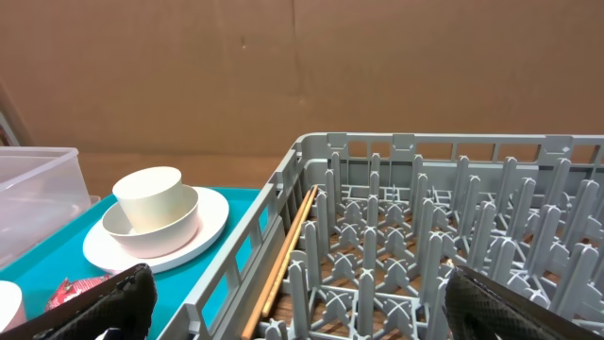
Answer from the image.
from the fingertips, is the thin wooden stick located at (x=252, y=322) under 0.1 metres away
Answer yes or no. No.
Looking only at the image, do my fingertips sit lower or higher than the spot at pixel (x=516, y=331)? Higher.
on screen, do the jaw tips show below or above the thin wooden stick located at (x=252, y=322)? Above.
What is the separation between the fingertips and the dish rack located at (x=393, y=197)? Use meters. 0.370
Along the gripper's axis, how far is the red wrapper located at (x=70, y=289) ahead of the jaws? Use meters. 0.158
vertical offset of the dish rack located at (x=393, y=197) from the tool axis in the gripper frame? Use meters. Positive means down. 0.149
